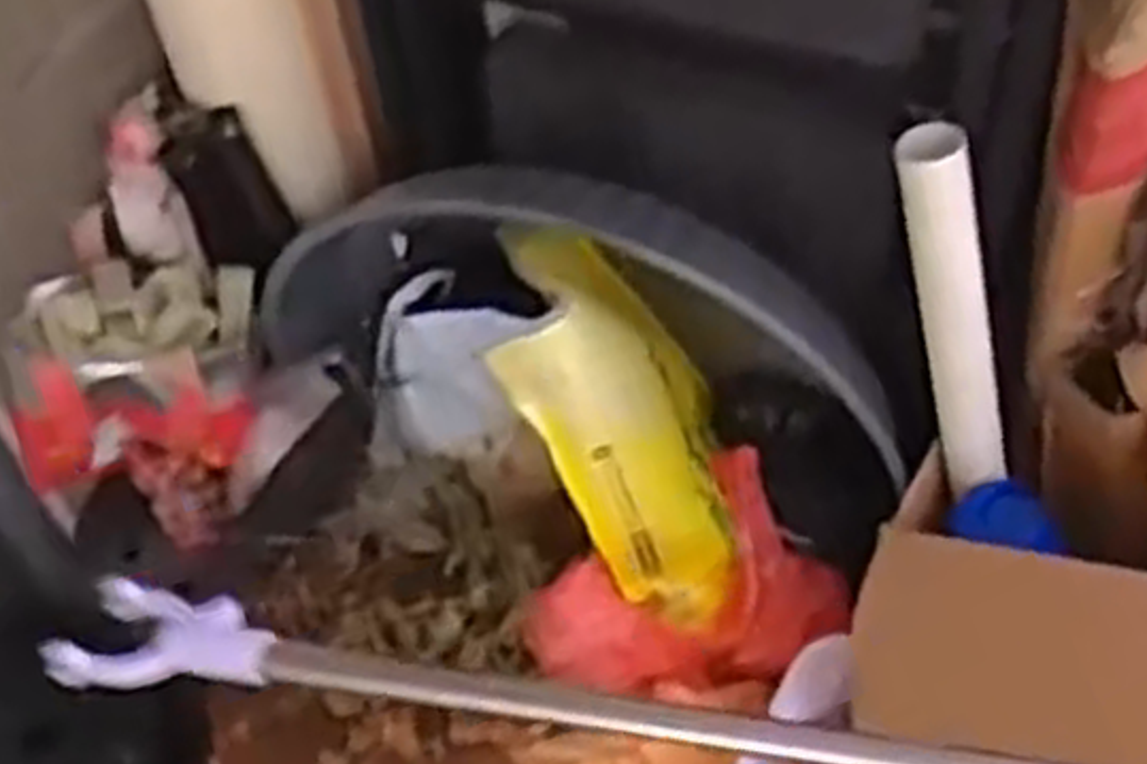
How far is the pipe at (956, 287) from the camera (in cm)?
94.8
